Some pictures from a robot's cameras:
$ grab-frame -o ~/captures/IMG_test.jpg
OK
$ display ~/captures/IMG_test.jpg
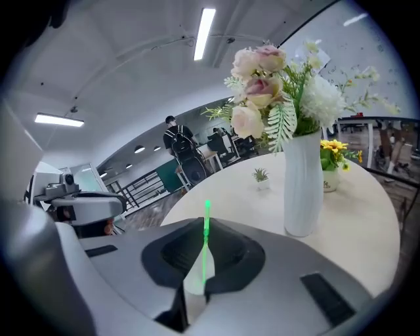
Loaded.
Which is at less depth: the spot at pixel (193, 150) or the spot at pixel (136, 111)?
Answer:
the spot at pixel (193, 150)
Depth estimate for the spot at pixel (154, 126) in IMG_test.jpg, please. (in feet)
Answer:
around 8.0 ft
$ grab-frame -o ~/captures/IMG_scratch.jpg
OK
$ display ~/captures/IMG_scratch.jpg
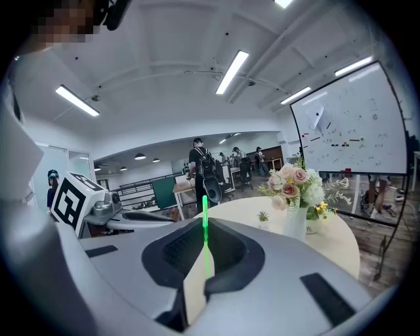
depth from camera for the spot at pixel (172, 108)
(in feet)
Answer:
around 8.9 ft
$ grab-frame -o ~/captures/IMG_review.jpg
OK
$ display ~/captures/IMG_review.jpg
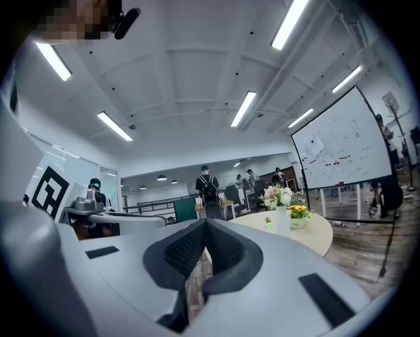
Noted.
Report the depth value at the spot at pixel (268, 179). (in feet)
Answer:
around 15.3 ft
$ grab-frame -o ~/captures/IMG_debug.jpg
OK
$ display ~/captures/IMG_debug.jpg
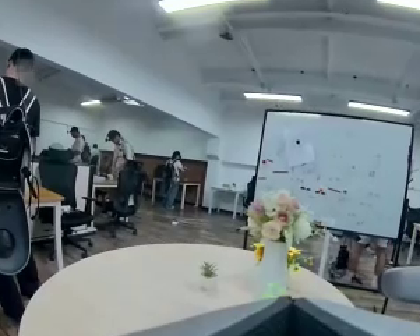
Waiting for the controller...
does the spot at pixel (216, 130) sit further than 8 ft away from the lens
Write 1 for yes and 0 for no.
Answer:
1
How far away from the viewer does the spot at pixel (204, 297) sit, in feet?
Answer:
around 1.9 ft
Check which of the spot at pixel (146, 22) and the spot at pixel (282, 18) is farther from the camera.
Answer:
the spot at pixel (146, 22)
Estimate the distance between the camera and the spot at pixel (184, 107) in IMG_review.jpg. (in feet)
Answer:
around 8.8 ft
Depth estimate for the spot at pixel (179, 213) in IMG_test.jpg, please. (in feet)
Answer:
around 1.7 ft
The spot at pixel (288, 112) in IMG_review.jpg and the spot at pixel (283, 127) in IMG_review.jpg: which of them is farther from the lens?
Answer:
the spot at pixel (283, 127) in IMG_review.jpg
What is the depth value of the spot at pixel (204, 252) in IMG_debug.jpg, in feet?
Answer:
around 3.1 ft
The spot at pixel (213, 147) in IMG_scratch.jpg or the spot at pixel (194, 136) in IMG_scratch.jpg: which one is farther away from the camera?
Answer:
the spot at pixel (213, 147) in IMG_scratch.jpg
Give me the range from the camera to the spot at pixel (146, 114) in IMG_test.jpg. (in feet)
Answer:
around 7.6 ft
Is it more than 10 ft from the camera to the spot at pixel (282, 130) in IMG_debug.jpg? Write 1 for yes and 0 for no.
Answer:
0
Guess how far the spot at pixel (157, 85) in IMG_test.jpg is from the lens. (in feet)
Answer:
around 7.2 ft
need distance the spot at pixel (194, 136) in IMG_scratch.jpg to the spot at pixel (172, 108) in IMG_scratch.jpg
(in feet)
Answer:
around 3.7 ft
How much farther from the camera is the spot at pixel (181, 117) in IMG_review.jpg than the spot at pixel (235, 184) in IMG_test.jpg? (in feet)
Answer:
8.1 ft
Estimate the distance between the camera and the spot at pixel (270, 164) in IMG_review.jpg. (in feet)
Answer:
around 15.6 ft
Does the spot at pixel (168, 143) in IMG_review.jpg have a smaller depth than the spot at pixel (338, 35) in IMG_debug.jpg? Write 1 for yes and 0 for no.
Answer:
0
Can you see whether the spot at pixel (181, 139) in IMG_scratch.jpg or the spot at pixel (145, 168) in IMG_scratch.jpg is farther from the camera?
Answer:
the spot at pixel (145, 168) in IMG_scratch.jpg
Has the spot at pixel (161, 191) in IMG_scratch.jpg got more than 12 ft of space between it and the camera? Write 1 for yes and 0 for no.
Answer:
0
